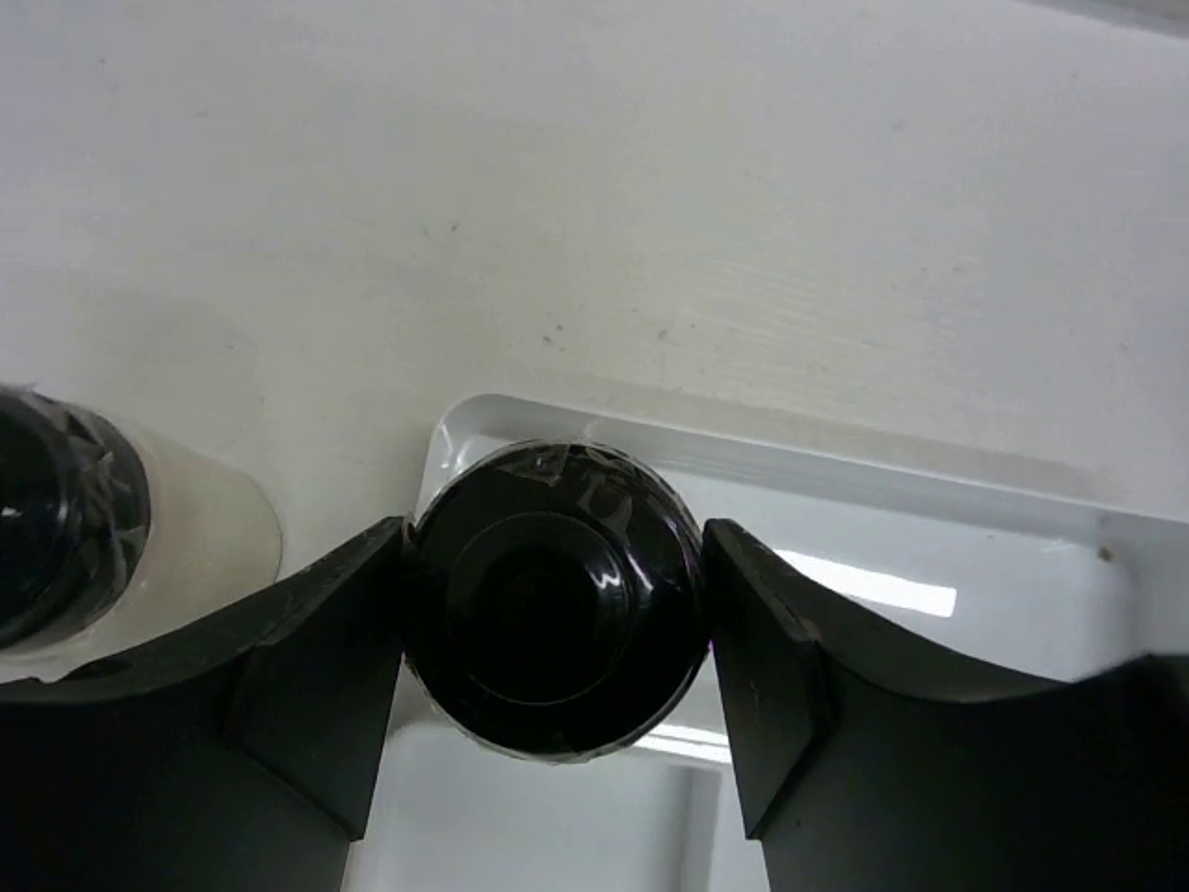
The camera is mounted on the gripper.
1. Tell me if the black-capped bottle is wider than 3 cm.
Yes.
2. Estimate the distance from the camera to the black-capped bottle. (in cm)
~11.2 cm.
